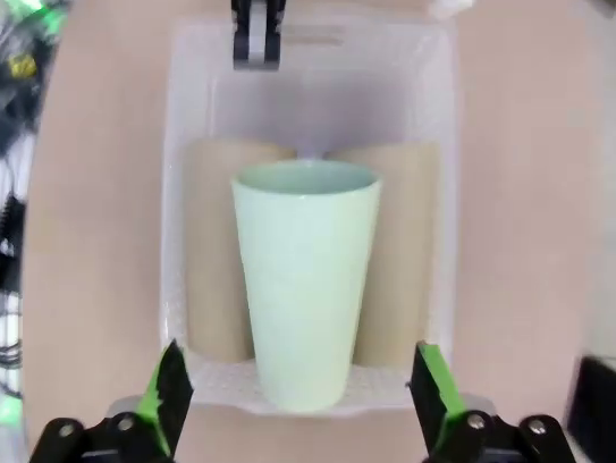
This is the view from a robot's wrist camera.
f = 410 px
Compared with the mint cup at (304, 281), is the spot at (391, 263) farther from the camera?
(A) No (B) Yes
(B)
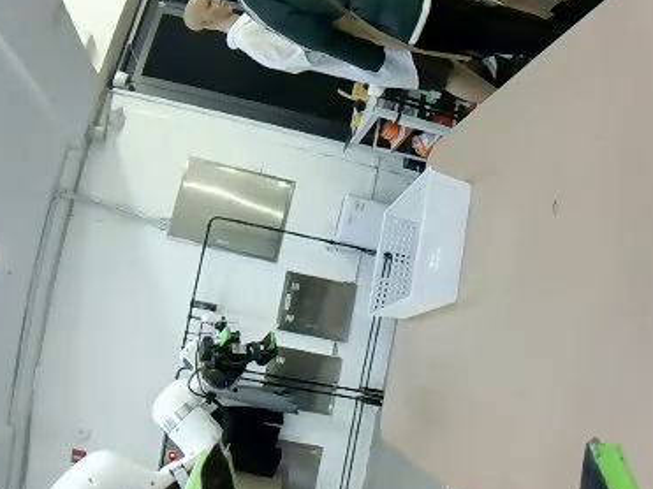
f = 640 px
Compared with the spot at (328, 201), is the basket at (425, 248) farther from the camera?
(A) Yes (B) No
(B)
